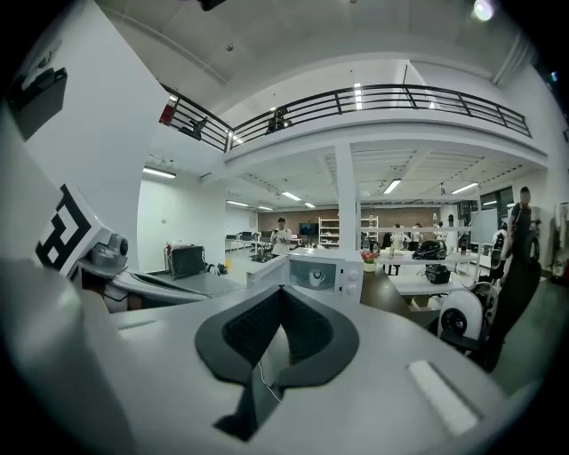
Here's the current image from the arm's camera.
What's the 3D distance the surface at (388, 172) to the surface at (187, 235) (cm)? About 537.7 centimeters.
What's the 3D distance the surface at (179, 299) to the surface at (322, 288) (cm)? About 77.0 centimeters.
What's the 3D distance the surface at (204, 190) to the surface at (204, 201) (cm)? About 31.8 centimeters.
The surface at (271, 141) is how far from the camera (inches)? About 79.0 inches.
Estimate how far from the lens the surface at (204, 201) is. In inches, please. About 139.9 inches.
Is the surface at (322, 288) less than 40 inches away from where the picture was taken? Yes.
